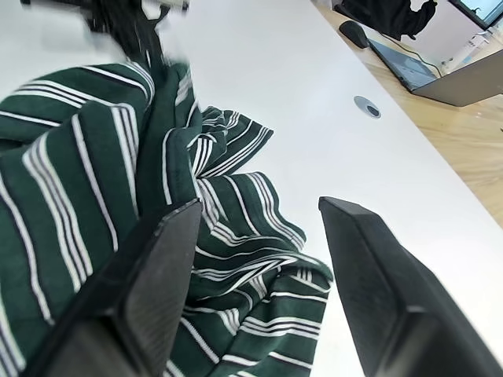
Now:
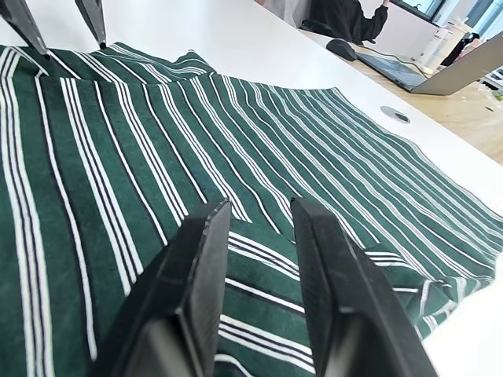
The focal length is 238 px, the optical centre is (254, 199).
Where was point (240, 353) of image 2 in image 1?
moved
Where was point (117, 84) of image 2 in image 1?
moved
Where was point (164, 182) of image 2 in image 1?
moved
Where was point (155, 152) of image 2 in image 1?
moved
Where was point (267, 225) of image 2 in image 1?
moved
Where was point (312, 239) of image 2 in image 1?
on the gripper
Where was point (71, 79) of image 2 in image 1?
moved
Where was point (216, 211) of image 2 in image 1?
on the gripper
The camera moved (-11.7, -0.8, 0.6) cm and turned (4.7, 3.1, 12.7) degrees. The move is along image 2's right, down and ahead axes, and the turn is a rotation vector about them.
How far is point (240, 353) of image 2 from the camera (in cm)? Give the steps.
Same point in image 1: it moved, so can't triangulate
Estimated depth ≈ 11.0 cm
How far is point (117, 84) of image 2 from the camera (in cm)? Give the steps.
Same point in image 1: it moved, so can't triangulate
Estimated depth ≈ 21.9 cm
